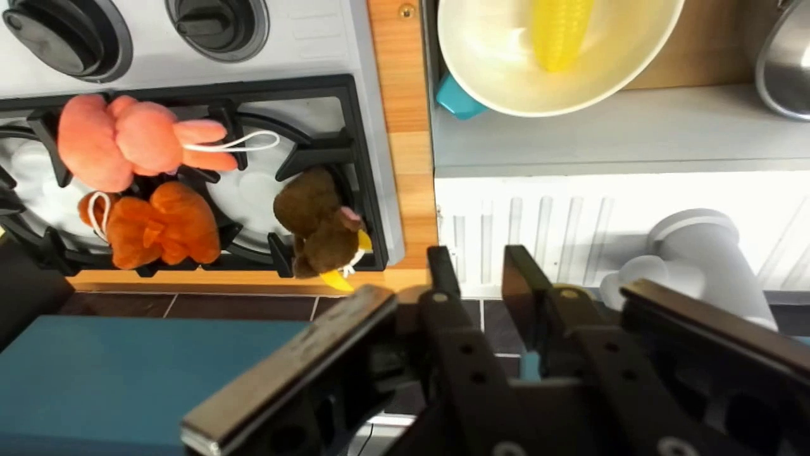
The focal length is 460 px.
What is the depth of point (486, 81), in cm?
28.0
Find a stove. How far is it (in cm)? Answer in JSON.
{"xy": [266, 68], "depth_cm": 23.6}
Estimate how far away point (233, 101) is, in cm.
24.3
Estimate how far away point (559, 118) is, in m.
0.317
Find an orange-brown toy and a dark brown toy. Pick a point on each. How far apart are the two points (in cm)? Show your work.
Orange-brown toy: pixel (161, 227), depth: about 26.2 cm
Dark brown toy: pixel (321, 222), depth: about 25.3 cm
Difference in the image plane: about 9.2 cm
Depth difference = 26.2 - 25.3 = 0.9 cm
Straight-line distance = sqrt(difference in the image plane^2 + depth difference^2) = sqrt(9.2^2 + 0.9^2) = 9.2 cm
